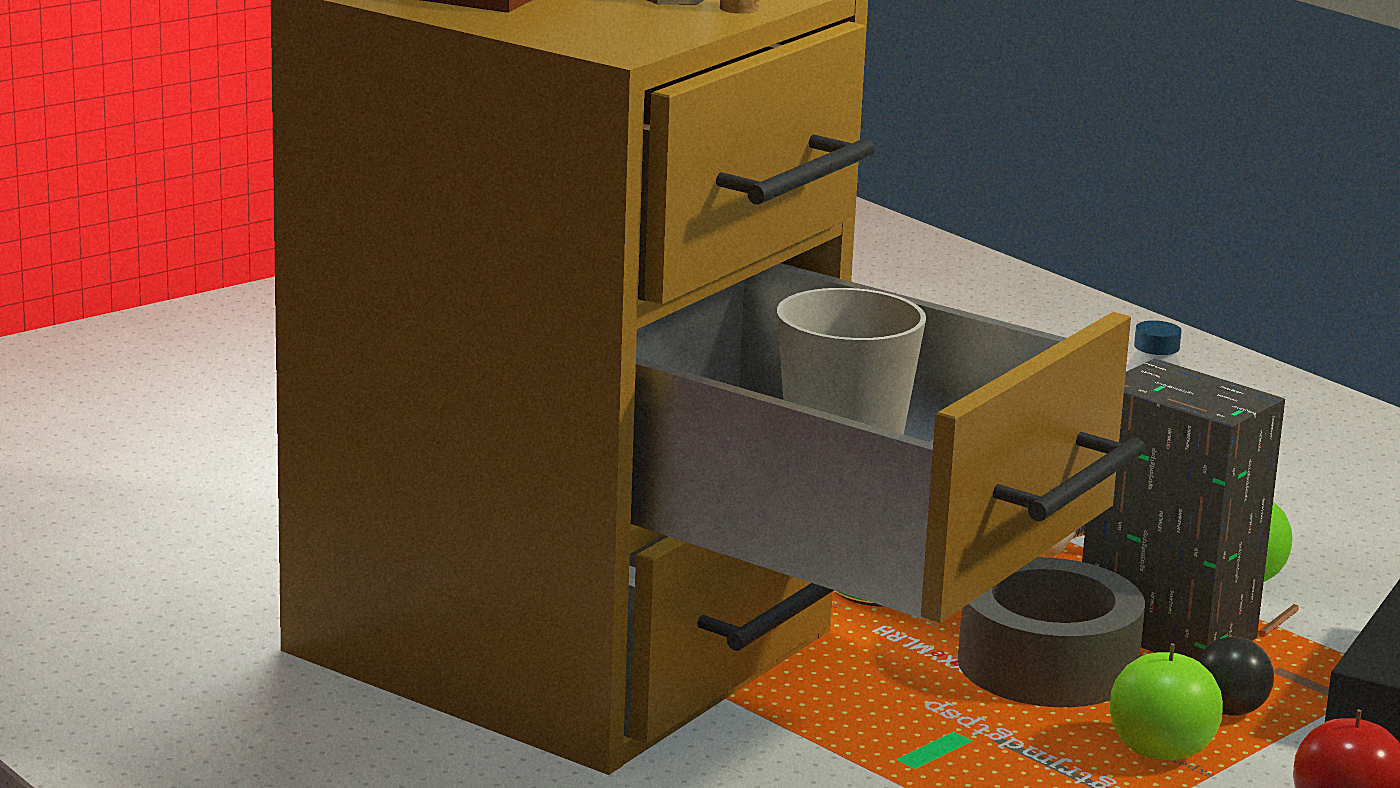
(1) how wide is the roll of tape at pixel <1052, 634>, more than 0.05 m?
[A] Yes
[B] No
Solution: A
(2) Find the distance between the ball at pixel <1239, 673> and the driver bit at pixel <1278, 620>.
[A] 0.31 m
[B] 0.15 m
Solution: B
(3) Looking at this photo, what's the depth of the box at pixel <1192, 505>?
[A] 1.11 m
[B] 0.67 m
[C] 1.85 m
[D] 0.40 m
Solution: C
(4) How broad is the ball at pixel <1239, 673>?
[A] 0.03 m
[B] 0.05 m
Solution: A
